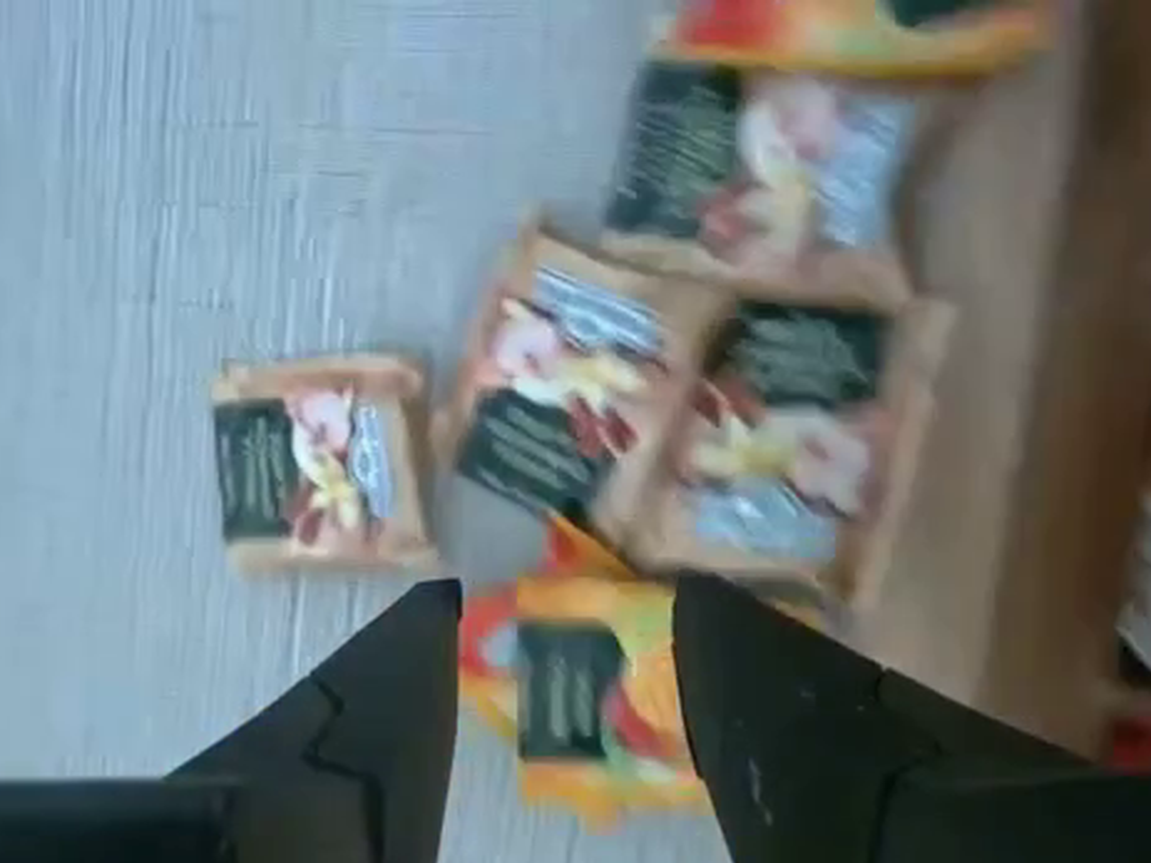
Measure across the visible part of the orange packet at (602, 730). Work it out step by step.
Physical size ~ 6.4 cm
Edge pixels: (577, 578), (617, 814)
Apparent size = sqrt((617 - 577)**2 + (814 - 578)**2) = 239 px
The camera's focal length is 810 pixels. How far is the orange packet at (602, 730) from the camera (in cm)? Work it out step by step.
Distance = focal length * physical size / apparent size = 810 * 6.4 / 239 = 21.7 cm
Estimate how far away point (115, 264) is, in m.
0.257
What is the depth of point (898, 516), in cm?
19.3
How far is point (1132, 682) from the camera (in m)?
0.180
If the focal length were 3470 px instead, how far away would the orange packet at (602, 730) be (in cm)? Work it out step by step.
Distance = focal length * physical size / apparent size = 3470 * 6.4 / 239 = 92.9 cm
